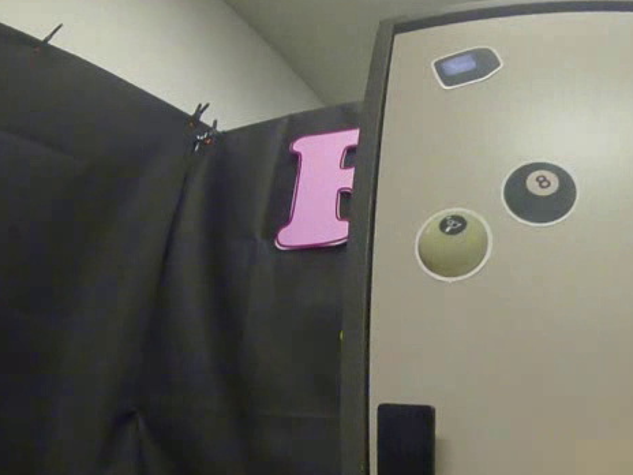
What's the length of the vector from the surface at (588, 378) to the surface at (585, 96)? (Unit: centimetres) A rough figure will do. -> The distance is about 21 centimeters.
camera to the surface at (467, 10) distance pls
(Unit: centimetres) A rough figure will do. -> Somewhere near 33 centimeters.
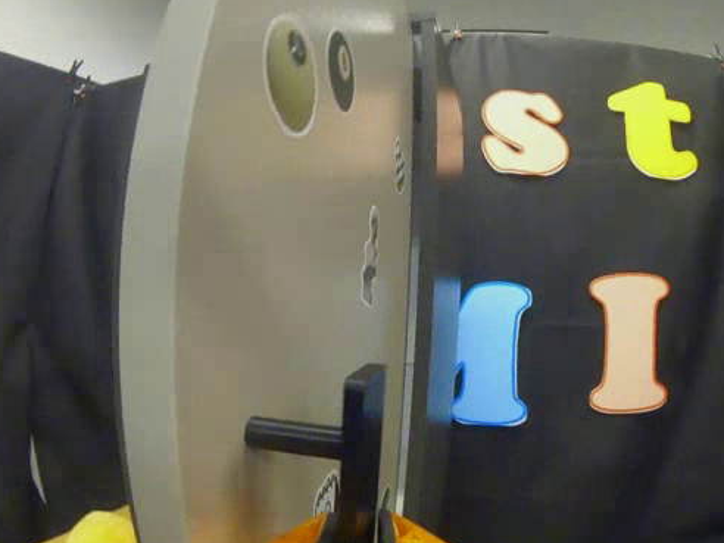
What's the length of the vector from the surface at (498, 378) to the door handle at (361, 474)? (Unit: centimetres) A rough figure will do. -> The distance is about 78 centimeters.
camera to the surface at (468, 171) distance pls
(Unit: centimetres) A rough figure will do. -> Somewhere near 91 centimeters.
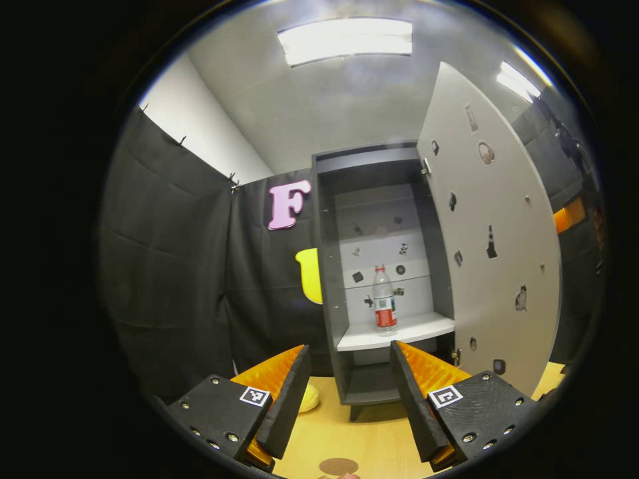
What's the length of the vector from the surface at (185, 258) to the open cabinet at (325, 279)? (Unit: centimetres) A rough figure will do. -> The distance is about 93 centimeters.
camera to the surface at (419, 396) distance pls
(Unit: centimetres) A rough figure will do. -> Somewhere near 7 centimeters.
